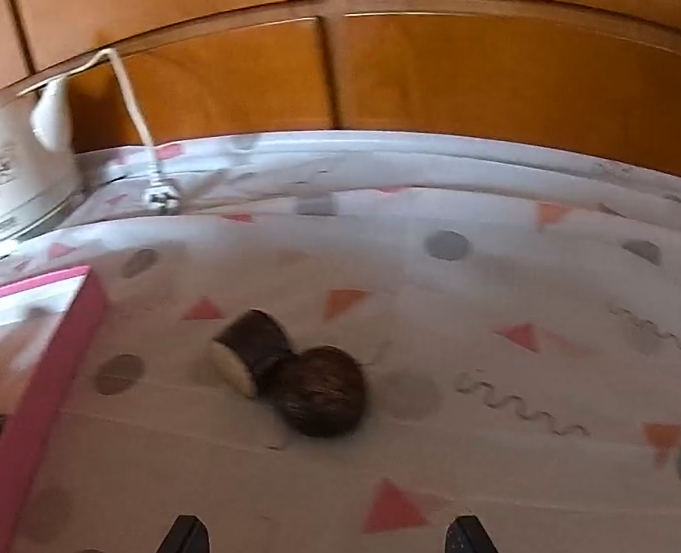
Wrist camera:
### Along the viewing direction, how far away is the spot at [107, 353]? Give it in cm. Leave out the unit.
25.9

### Estimate the distance from the camera to the spot at [538, 531]. Give it in cm. Leave out the unit.
15.6

### If I'm looking through this camera, how far away is the spot at [501, 325]? Give it in cm. Leave out the unit.
25.5

### Judge whether the spot at [88, 506] lies more than 30 cm away from the camera. (yes/no)
No

